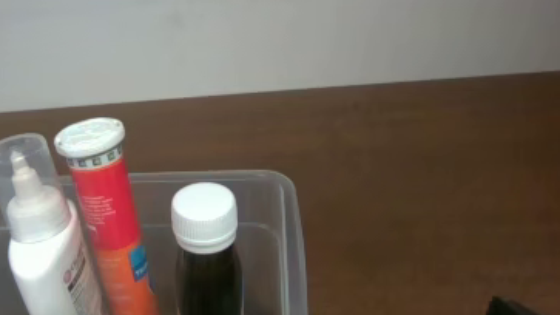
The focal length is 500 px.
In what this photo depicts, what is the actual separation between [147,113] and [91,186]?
0.36 m

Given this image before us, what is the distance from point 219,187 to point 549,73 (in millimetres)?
530

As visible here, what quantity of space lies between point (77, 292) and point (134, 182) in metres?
0.07

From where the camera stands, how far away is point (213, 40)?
59.1 centimetres

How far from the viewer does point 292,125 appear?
1.772 feet

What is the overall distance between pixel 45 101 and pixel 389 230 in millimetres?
464

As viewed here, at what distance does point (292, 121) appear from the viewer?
1.796 feet

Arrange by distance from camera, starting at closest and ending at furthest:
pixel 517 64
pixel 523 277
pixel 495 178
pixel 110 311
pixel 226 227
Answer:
pixel 226 227 → pixel 110 311 → pixel 523 277 → pixel 495 178 → pixel 517 64

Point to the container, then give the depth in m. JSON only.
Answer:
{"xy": [278, 207], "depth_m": 0.258}

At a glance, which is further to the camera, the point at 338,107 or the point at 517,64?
the point at 517,64

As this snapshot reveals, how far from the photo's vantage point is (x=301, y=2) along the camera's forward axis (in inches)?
22.58

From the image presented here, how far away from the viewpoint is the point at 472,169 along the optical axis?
0.46 m

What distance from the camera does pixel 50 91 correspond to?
0.61 metres

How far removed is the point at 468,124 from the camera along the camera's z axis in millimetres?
526

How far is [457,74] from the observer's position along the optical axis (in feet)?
2.07

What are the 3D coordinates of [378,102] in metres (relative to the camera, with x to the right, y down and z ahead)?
(0.107, -0.061, 0.581)

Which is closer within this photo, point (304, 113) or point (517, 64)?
point (304, 113)

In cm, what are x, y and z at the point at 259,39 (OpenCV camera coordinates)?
(-2.6, -13.9, 59.3)

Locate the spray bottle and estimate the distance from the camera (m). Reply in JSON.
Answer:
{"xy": [47, 261], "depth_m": 0.217}
